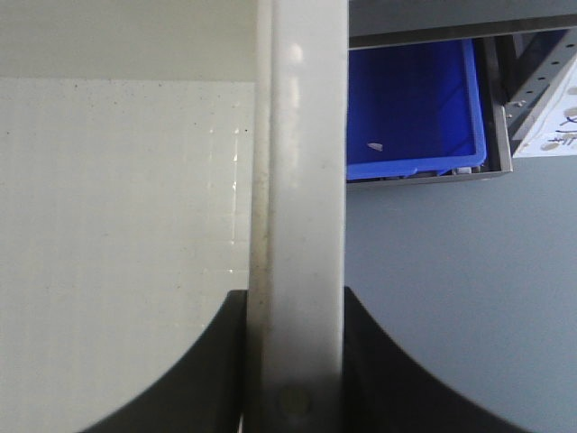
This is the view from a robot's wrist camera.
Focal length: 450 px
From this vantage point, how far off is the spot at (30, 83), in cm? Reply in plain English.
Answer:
The distance from the camera to the spot at (30, 83) is 31.4 centimeters.
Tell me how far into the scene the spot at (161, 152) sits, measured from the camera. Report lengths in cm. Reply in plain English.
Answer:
From the viewpoint of this photo, the spot at (161, 152) is 31.0 centimeters away.
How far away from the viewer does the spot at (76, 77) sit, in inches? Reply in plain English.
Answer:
The z-distance from the camera to the spot at (76, 77) is 12.3 inches.
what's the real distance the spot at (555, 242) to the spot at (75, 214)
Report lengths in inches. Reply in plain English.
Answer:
The actual distance between the spot at (555, 242) and the spot at (75, 214) is close to 47.2 inches.
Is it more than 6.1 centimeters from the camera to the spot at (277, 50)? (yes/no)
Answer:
Yes.
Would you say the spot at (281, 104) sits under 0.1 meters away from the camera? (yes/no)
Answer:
Yes.
